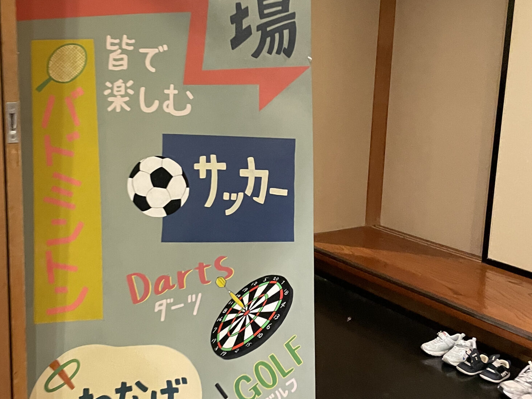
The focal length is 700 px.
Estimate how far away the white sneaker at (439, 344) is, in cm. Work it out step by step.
Edges: (431, 355), (462, 333)
True size across the line of sight ≈ 17.2 cm
Size in pixels = √((462 - 431)² + (355 - 333)²) = 38 px
Distance from the camera = focal length × true size / size in pixels = 700 × 17.2 / 38 = 316.8 cm
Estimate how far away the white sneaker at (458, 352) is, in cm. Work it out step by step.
Edges: (472, 338), (448, 364)
True size across the line of sight ≈ 15.5 cm
Size in pixels = √((472 - 448)² + (364 - 338)²) = 35 px
Distance from the camera = focal length × true size / size in pixels = 700 × 15.5 / 35 = 310.0 cm
